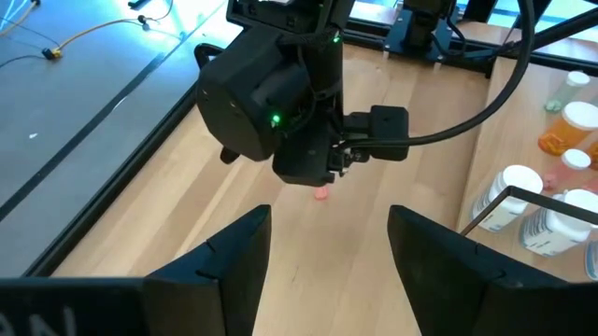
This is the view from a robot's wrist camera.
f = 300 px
### A gripper heading camera-right to come level with the white cap at (x=576, y=159) halts here. Which error is this, overshot or stopped short?
Stopped short.

### Would a person facing the camera need to reach to their right to get the white cap at (x=576, y=159)?
No.

### If a crop mistakenly cut the white bottle at (x=518, y=175) out of the photo, which half was kept, right or left?
Left.

